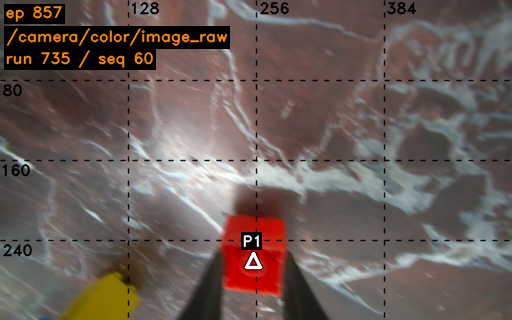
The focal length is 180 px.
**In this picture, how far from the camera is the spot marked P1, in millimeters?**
~93 mm

